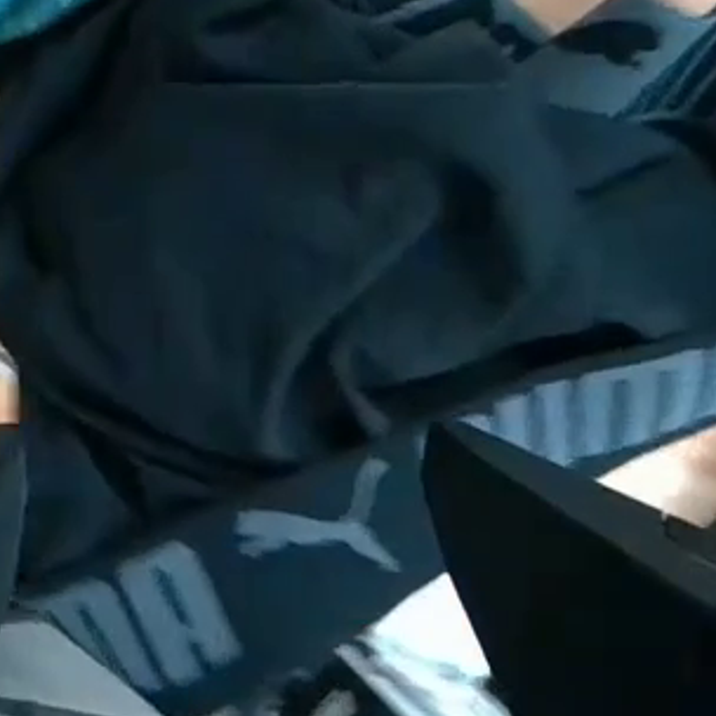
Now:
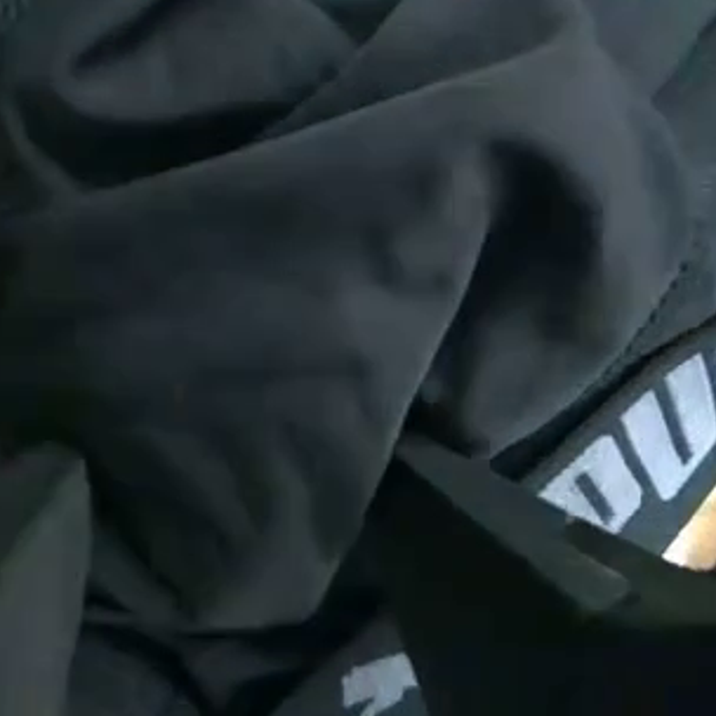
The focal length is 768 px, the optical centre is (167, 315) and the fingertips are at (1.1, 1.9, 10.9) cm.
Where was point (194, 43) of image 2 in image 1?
[277, 36]
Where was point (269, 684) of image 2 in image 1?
[188, 501]
